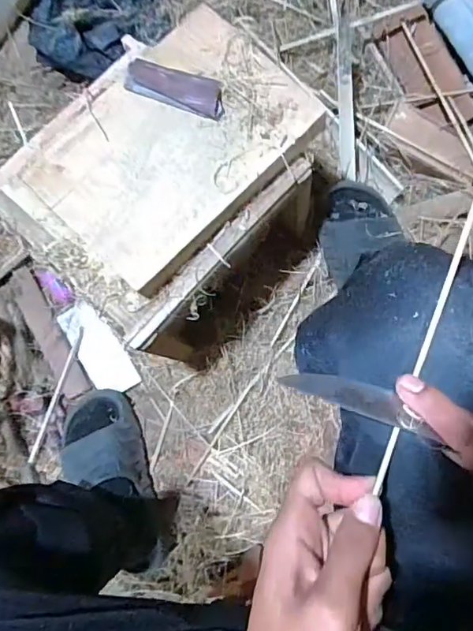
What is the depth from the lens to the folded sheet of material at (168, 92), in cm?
53.5
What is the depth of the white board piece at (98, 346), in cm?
78.1
